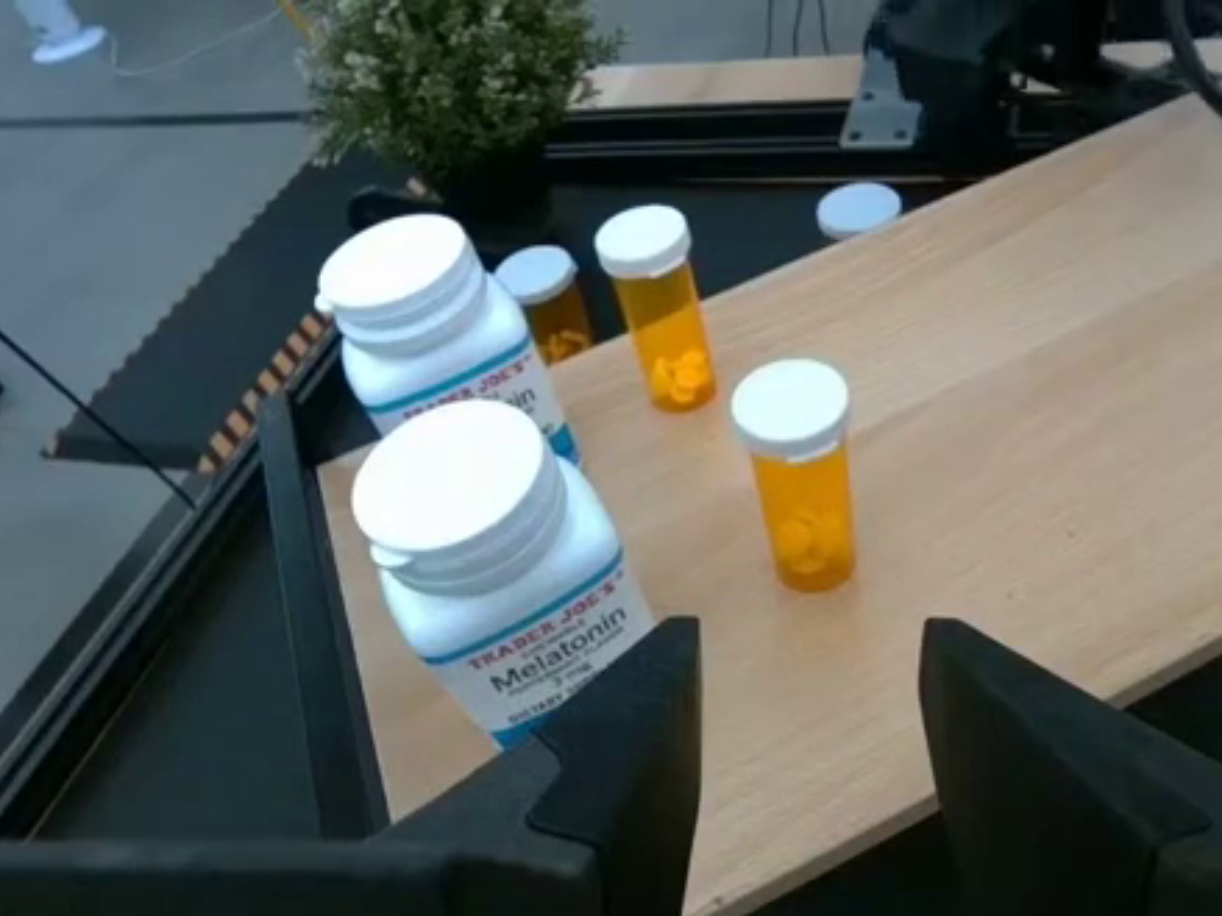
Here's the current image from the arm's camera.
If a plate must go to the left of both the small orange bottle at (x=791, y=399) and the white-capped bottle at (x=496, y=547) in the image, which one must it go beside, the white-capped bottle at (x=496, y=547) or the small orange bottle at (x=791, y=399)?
The white-capped bottle
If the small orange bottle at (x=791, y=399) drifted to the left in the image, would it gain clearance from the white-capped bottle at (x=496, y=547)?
No
